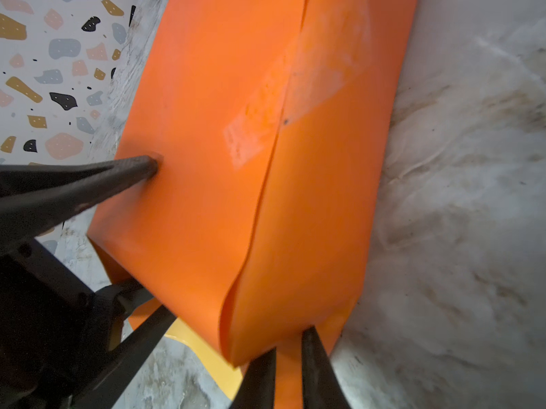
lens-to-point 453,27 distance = 10.8 cm
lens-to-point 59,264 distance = 13.1 cm
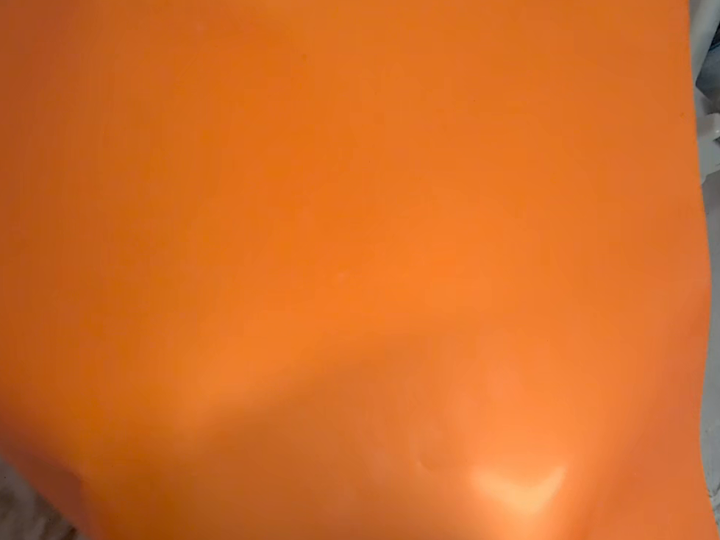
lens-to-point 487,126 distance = 9.6 cm
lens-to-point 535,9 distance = 10.6 cm
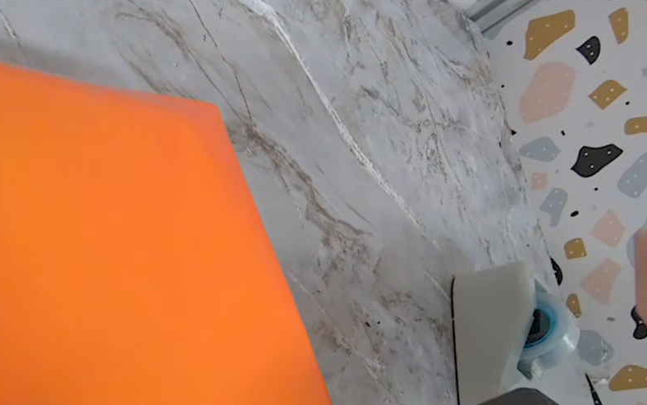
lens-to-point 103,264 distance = 11.0 cm
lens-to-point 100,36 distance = 25.8 cm
